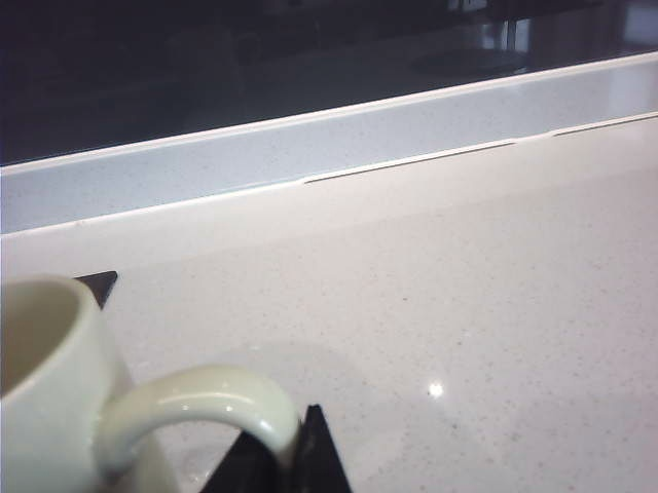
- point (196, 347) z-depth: 23 cm.
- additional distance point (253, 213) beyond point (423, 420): 19 cm.
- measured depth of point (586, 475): 15 cm.
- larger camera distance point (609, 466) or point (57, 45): Point (57, 45).
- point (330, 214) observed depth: 35 cm.
